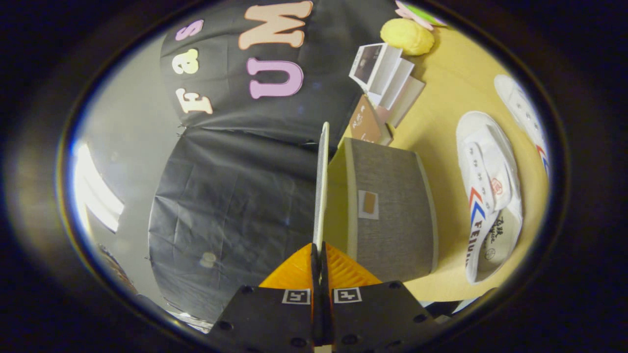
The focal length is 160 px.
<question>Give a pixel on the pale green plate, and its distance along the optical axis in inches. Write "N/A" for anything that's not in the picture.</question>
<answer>N/A</answer>
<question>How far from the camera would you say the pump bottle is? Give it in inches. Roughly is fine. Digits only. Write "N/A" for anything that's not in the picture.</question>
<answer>N/A</answer>
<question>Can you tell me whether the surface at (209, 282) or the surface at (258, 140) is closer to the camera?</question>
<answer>surface at (209, 282)</answer>
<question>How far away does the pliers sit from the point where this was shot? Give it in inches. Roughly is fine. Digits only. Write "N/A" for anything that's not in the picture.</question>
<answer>N/A</answer>
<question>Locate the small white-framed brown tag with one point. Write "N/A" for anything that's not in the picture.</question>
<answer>(368, 204)</answer>
